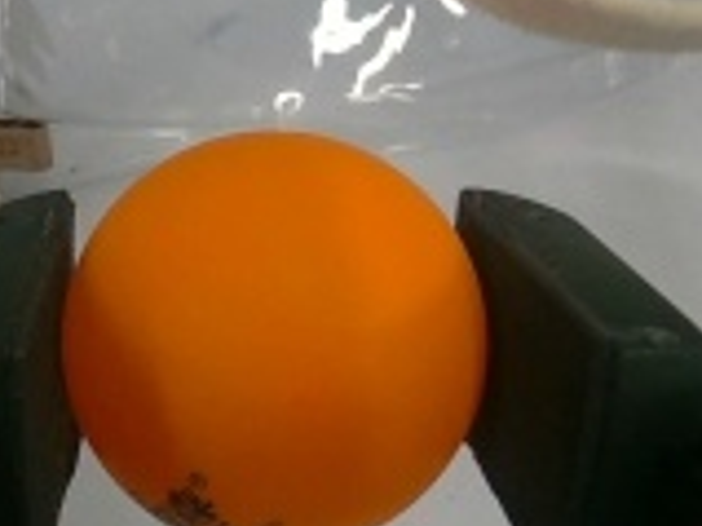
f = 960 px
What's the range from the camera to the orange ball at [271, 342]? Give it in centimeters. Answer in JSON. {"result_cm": 8.6}
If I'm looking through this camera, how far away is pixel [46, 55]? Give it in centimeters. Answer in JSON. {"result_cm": 29.3}
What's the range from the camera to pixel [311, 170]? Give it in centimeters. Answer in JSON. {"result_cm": 9.6}
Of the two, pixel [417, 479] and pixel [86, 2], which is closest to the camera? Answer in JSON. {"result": "pixel [417, 479]"}
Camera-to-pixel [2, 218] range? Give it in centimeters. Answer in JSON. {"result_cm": 10.1}
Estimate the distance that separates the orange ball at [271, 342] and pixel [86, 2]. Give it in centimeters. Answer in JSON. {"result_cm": 24.1}
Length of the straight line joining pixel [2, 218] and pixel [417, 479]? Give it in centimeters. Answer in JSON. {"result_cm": 5.2}
